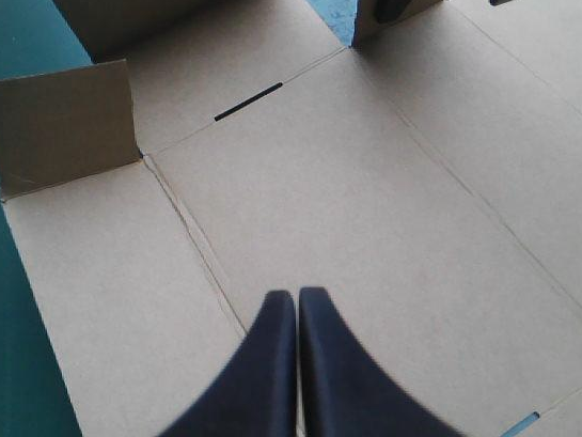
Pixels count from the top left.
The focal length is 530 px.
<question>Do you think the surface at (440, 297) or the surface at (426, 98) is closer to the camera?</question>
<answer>surface at (440, 297)</answer>
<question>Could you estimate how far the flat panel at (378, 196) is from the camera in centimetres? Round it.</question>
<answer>35</answer>
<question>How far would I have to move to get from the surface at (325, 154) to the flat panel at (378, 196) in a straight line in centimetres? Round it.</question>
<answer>5</answer>
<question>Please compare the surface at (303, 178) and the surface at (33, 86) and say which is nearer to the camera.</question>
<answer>surface at (33, 86)</answer>
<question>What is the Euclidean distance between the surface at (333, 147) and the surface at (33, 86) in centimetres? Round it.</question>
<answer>20</answer>
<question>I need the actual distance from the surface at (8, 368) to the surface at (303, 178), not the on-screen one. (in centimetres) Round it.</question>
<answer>22</answer>
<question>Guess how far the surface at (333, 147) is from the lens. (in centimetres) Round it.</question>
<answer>37</answer>
